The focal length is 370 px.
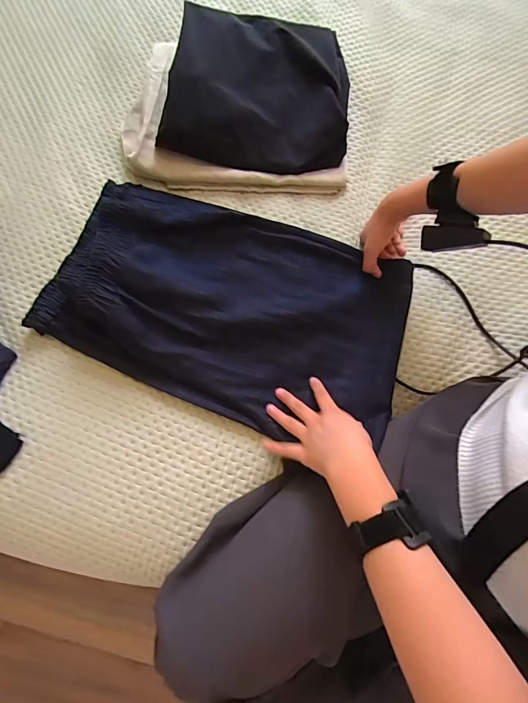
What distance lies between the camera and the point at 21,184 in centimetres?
55.7

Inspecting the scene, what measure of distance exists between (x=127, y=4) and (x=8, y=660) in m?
1.35

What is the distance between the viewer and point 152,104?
56.2cm

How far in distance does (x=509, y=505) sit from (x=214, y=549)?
0.955 ft

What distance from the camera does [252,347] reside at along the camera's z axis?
0.48 meters

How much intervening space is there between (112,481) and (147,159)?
457 mm

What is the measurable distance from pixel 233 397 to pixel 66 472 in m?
0.22

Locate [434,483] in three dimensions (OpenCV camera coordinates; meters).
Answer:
(0.169, 0.131, 0.370)

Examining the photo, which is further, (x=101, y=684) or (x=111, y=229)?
(x=101, y=684)

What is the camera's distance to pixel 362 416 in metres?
0.47

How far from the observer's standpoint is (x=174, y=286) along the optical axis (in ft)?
1.57

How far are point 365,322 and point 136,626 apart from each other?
833 millimetres

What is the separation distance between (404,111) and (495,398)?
0.53 meters

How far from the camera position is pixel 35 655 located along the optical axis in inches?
30.76

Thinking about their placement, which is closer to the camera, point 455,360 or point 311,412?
point 311,412

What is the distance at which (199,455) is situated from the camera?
0.46m

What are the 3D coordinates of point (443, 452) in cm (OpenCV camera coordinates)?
(18.3, 10.3, 38.0)

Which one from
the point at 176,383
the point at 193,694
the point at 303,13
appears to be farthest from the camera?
the point at 303,13

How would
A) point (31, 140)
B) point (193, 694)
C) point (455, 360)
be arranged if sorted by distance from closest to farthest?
point (193, 694)
point (455, 360)
point (31, 140)

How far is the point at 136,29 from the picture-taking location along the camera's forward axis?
2.173 ft

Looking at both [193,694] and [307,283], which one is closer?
[193,694]

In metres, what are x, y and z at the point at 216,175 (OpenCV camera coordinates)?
(-0.074, -0.273, 0.566)

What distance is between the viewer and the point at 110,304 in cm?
45.2
